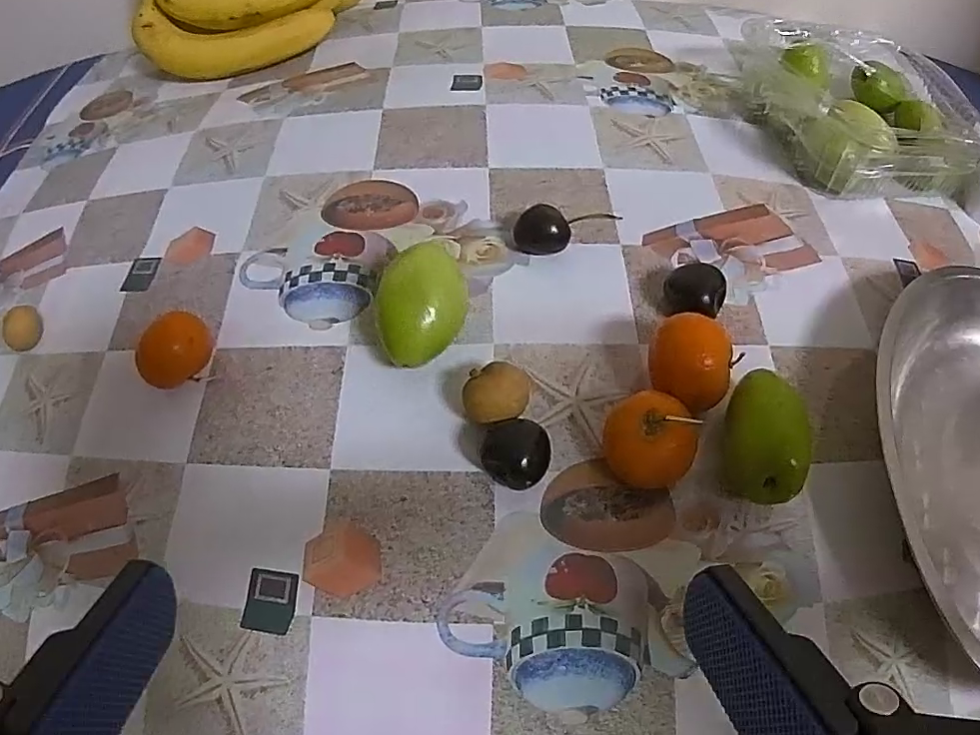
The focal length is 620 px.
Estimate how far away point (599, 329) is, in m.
0.27
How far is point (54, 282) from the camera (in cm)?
32.5
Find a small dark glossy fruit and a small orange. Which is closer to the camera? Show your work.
Small dark glossy fruit: pixel (515, 450), depth ≈ 22.4 cm
Small orange: pixel (177, 347), depth ≈ 25.3 cm
Comparison: 22.4 < 25.3
Closer: small dark glossy fruit
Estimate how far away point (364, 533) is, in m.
0.23
